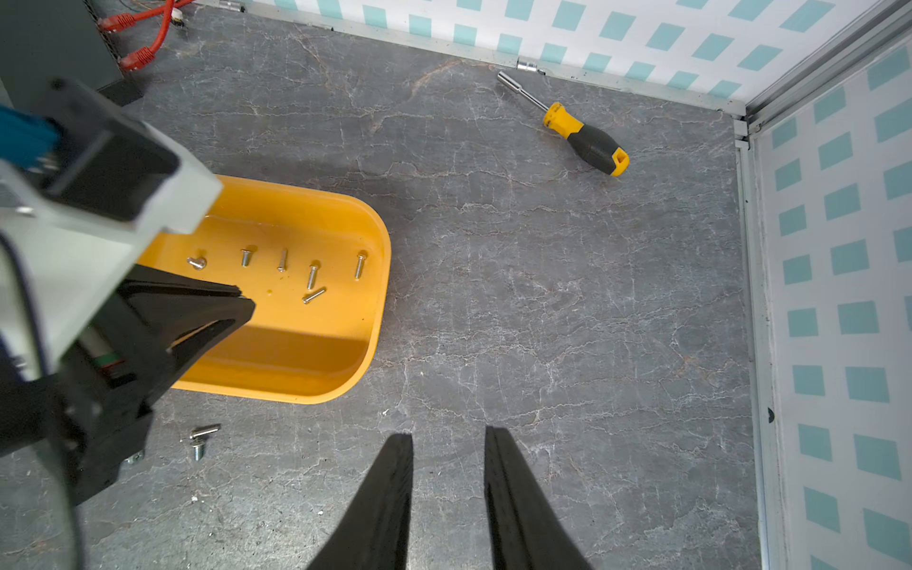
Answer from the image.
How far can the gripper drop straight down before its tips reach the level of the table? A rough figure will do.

23 cm

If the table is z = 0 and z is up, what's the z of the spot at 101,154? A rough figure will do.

23 cm

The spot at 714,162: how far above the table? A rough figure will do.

0 cm

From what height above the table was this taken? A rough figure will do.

34 cm

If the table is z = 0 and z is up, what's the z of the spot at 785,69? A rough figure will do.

4 cm

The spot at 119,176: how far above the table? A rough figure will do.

23 cm

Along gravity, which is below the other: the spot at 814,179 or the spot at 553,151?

The spot at 553,151

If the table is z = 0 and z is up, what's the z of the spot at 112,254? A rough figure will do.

21 cm

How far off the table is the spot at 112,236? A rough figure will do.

22 cm

